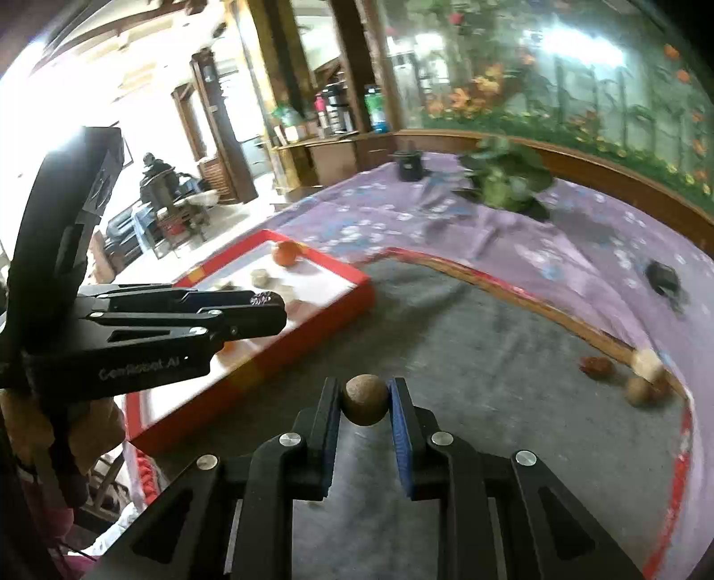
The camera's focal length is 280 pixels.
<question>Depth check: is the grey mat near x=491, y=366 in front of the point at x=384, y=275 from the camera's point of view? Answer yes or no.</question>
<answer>Yes</answer>
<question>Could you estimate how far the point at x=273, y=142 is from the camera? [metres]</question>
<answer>The camera is 1.807 metres from the point at x=273, y=142.</answer>
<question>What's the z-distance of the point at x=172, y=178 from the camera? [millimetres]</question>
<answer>Roughly 2162 millimetres.</answer>
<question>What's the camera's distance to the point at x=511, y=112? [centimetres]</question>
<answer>Its depth is about 86.7 centimetres.</answer>
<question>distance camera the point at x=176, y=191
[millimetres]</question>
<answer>Somewhere near 2337 millimetres.</answer>
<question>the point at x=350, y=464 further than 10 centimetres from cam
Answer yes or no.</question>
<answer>Yes</answer>
